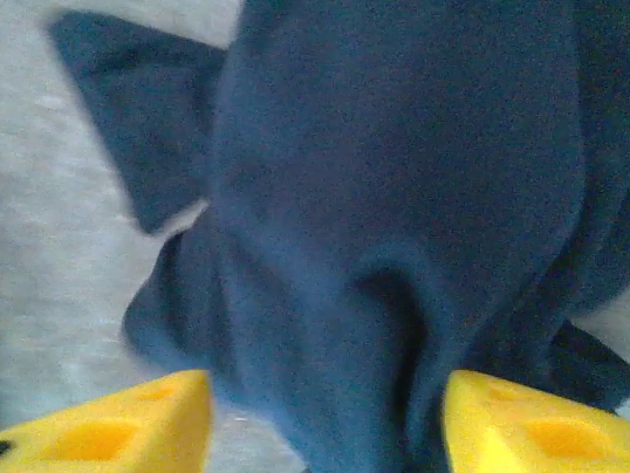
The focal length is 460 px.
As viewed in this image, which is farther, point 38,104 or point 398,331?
point 38,104

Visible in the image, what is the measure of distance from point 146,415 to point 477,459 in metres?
0.05

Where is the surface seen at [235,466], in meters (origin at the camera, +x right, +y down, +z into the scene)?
(-0.056, 0.165, 0.334)

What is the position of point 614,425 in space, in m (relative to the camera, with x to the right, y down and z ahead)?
(0.045, 0.028, 0.067)

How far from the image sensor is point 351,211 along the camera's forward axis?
10.4 cm

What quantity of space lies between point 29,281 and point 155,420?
0.43m

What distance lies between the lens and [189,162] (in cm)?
29.2

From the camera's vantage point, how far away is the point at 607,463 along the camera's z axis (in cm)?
5.9

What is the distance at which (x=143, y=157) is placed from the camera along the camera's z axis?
312 mm

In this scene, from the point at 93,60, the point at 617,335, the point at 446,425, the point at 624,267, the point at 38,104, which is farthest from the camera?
the point at 38,104

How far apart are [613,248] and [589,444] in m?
0.13

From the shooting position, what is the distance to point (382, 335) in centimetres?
9.7

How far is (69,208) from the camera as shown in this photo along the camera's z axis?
0.38m

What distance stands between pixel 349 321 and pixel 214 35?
0.771ft

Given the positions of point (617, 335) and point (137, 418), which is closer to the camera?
point (137, 418)

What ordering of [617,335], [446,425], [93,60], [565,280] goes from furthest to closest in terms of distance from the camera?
1. [93,60]
2. [617,335]
3. [565,280]
4. [446,425]

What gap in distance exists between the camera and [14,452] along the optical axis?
2.49 inches

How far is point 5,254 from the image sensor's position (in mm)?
447

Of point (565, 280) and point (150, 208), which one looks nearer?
point (565, 280)

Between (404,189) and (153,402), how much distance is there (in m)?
0.07

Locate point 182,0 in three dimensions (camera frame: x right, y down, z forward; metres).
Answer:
(-0.083, -0.148, 0.282)

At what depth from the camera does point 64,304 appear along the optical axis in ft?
1.34

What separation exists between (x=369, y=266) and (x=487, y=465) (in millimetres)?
44
